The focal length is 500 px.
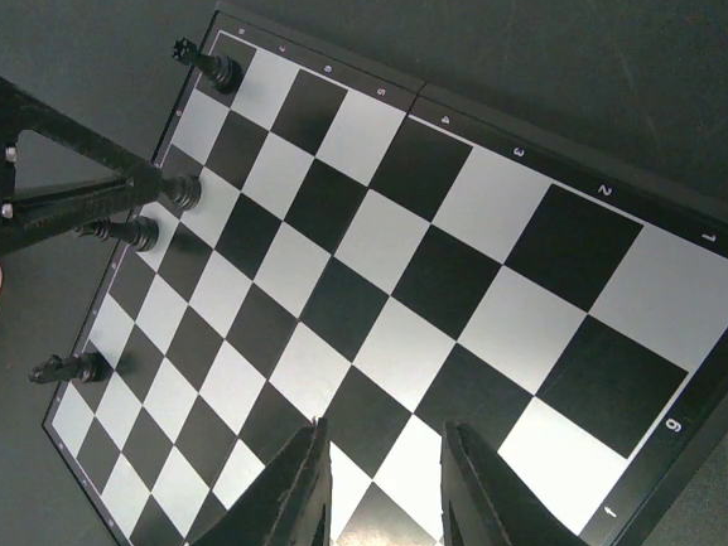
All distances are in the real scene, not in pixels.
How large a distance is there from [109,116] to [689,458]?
1.181 feet

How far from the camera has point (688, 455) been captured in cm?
13.6

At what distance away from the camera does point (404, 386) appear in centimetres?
18.2

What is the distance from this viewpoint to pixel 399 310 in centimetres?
18.6

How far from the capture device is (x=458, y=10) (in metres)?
0.203

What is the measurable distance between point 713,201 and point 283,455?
0.456 feet

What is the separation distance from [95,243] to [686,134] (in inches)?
12.88

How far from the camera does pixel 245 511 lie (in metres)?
0.061

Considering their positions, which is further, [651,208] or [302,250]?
[302,250]

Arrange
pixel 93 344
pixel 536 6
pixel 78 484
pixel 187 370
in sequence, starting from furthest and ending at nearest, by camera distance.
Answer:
pixel 78 484, pixel 93 344, pixel 187 370, pixel 536 6

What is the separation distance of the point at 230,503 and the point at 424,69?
20.9 centimetres

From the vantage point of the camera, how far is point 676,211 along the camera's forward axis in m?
0.143

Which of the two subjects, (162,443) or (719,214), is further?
(162,443)

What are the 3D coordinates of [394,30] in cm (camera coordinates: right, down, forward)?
(1.3, -10.7, 21.8)

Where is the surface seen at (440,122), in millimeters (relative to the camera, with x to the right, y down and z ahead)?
(29, -56, 185)

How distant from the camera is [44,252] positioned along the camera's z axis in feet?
1.172

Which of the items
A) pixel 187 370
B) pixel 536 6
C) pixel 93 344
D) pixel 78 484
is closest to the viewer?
pixel 536 6

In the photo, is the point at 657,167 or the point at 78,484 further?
the point at 78,484

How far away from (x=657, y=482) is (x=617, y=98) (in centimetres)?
12.4

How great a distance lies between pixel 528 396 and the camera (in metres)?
0.159

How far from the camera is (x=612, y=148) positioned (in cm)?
16.8

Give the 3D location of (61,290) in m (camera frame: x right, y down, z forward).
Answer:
(-0.209, 0.012, 0.340)

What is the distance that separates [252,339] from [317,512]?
0.493ft
